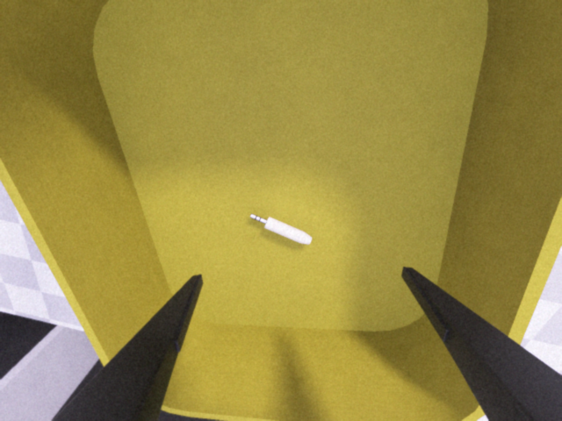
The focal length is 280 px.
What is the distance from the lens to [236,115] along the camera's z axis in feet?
0.64

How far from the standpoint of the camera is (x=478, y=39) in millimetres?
159

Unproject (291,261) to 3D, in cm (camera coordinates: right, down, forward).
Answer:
(1.0, 4.5, 24.5)

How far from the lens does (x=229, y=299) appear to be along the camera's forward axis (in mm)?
276

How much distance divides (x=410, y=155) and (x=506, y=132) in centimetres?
5.6

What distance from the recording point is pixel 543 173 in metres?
0.12

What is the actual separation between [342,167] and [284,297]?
5.34 inches

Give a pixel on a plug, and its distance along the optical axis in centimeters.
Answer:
(284,230), 22.1 centimeters

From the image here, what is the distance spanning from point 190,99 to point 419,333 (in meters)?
0.26

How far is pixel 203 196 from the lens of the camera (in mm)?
228

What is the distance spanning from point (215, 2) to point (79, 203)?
15.0cm

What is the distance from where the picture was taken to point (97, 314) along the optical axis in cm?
19.2

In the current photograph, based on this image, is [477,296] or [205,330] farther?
[205,330]

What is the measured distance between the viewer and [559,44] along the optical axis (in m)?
0.11

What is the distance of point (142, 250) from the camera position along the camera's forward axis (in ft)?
0.79

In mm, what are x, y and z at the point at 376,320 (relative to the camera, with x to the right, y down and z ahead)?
(89, 103, 262)

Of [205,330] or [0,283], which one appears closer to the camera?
[205,330]

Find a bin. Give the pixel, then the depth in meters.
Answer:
(307, 148), 0.199 meters

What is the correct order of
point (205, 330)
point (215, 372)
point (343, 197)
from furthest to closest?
1. point (205, 330)
2. point (215, 372)
3. point (343, 197)
